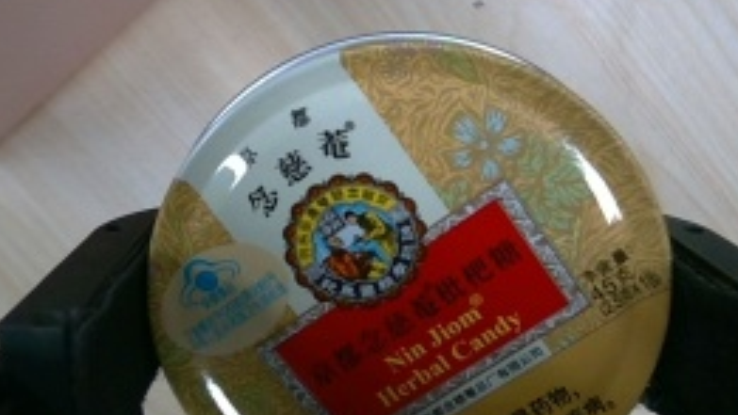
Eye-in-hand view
1. I'm trying to figure out if the point at (572, 40) or the round gold candy tin at (411, 278) is closer to the camera. Which?
[1] the round gold candy tin at (411, 278)
[2] the point at (572, 40)
1
2. The point at (301, 244) or the point at (651, 148): which one is nearer the camera?
[1] the point at (651, 148)
[2] the point at (301, 244)
2
3. In this picture, how far from the camera is the point at (335, 311)?
[1] 4.0 cm
[2] 7.2 cm
2
4. Which of the point at (120, 376) and the point at (725, 221) is at the greater distance from the camera?
[1] the point at (120, 376)
[2] the point at (725, 221)
2
5. Less than 5 cm between the lens and the point at (434, 275)?
[1] Yes
[2] No
2
6. The point at (651, 148) from the round gold candy tin at (411, 278), distance?
[1] 27.7 cm
[2] 41.8 cm
[3] 18.3 cm
[4] 12.1 cm
3
